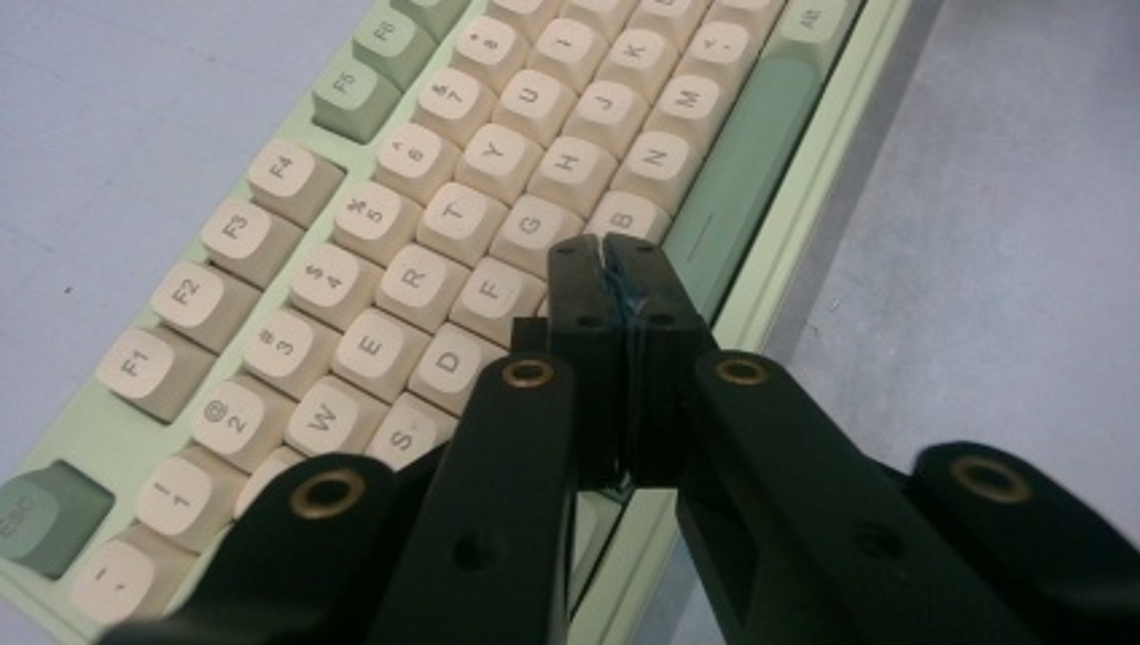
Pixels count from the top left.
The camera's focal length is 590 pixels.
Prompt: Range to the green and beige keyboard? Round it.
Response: About 14 cm

